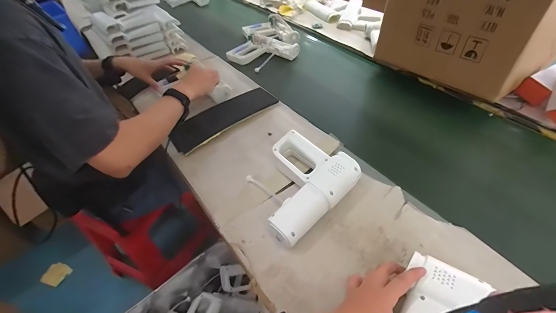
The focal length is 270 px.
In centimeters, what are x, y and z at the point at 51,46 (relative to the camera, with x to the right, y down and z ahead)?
(-42.4, -20.6, 50.9)

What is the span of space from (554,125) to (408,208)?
0.497 meters

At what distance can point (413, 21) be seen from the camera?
2.404 ft

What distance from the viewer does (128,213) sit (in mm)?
802

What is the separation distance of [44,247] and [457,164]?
1.679 m

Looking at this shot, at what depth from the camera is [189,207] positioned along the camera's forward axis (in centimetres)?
130.8

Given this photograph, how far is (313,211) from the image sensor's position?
49.6 cm

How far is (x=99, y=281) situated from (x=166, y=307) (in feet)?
2.132

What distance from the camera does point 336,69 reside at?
0.964 metres

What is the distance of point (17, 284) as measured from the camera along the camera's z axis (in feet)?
3.856

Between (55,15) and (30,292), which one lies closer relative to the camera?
(30,292)

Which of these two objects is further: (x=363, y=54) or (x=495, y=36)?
(x=363, y=54)

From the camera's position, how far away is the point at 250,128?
73.0cm

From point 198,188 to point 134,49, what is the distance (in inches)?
28.75

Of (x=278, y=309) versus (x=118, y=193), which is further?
(x=118, y=193)

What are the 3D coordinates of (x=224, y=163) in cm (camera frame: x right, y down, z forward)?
(-13.5, 1.9, 68.7)

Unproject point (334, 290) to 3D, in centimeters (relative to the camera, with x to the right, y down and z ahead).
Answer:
(9.2, 21.8, 44.3)

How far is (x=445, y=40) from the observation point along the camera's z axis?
0.697 metres

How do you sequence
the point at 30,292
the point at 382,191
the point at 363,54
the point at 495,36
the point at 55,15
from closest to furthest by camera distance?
the point at 382,191 < the point at 495,36 < the point at 363,54 < the point at 30,292 < the point at 55,15

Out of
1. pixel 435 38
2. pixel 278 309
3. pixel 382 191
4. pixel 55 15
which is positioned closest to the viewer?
pixel 278 309

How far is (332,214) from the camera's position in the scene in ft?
1.745

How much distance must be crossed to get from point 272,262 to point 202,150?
1.134 feet

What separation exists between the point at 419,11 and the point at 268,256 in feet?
2.344
